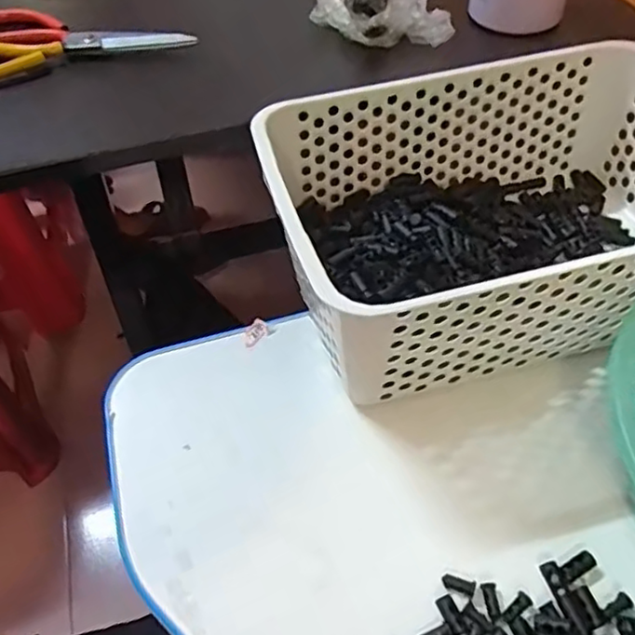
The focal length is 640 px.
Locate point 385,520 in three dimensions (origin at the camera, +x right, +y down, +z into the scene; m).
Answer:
(0.037, 0.113, 0.371)

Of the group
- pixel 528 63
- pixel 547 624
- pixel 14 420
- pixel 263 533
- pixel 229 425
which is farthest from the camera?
pixel 14 420

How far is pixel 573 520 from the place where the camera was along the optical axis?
1.222 feet

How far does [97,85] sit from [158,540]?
1.182ft

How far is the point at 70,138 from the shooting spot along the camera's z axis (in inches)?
21.48

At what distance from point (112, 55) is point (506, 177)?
34.2 centimetres

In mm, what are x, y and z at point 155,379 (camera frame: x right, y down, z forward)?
(-110, 42, 431)

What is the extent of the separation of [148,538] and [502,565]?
192 mm

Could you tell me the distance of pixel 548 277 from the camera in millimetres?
343

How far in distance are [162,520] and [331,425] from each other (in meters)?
0.12

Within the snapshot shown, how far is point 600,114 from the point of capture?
0.53 meters

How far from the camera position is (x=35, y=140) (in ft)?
1.77

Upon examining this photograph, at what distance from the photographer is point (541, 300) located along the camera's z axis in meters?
0.36

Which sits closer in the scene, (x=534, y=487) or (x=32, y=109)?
(x=534, y=487)

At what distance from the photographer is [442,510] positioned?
0.37 metres

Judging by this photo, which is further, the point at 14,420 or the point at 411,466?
the point at 14,420

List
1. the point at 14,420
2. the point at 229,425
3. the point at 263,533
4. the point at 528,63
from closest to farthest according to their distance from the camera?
the point at 263,533 → the point at 229,425 → the point at 528,63 → the point at 14,420

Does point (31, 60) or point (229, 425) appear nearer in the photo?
point (229, 425)

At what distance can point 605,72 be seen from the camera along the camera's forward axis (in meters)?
0.50

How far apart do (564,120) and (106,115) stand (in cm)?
38.3

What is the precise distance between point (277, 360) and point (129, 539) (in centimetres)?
14.5

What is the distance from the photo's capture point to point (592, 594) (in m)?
0.34

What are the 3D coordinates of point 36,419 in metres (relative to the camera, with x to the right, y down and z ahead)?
(-0.446, 0.162, 1.001)
